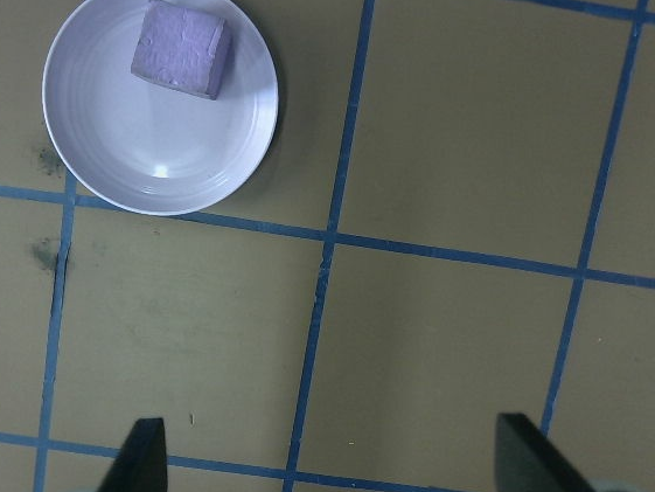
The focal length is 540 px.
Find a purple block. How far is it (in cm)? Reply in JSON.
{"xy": [183, 42], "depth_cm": 42.5}
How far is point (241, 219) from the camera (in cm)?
49.5
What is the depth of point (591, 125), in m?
0.49
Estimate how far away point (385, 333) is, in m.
0.51
